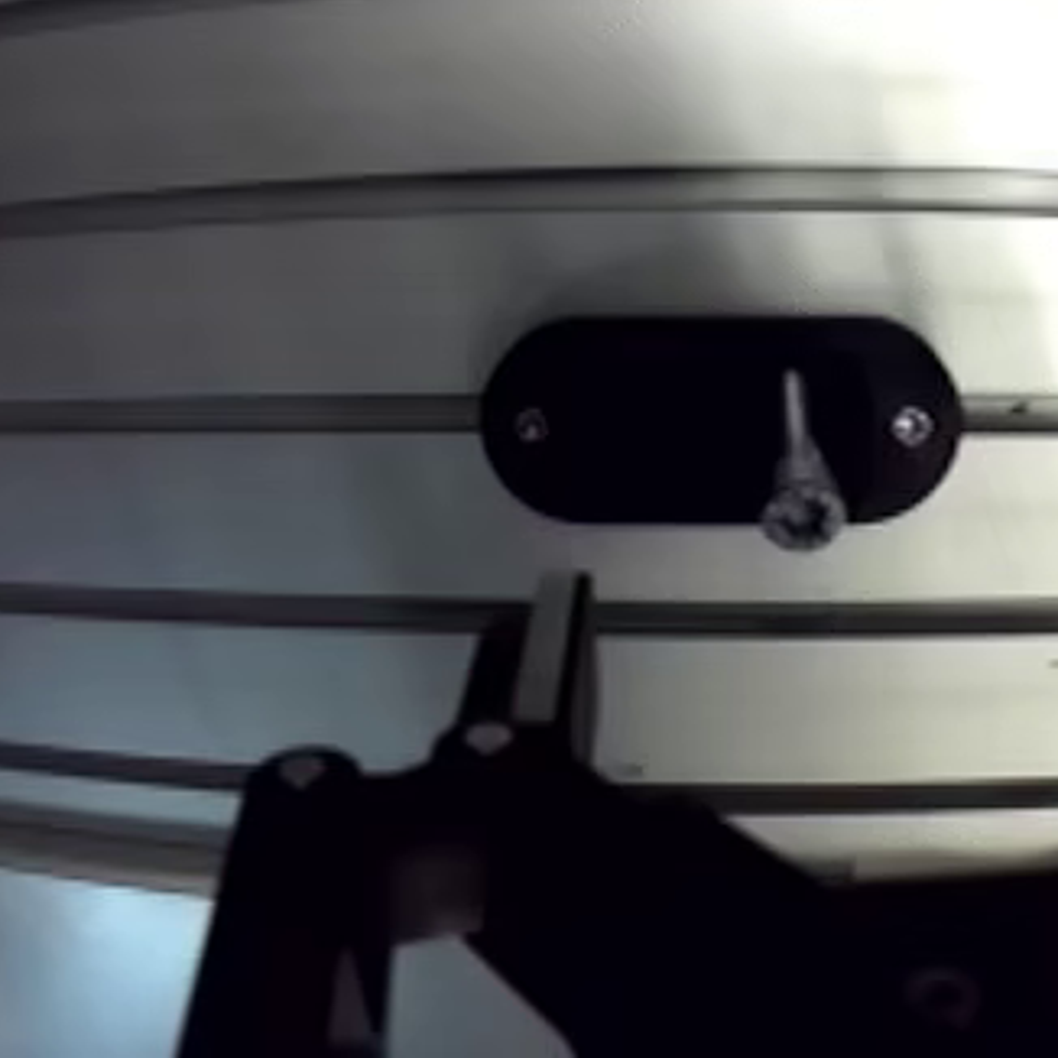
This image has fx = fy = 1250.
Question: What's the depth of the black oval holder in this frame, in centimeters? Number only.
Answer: 25.7

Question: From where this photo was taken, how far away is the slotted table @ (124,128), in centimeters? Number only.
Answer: 26.2

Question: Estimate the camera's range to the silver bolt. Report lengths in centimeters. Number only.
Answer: 23.3

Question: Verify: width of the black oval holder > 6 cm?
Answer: No.

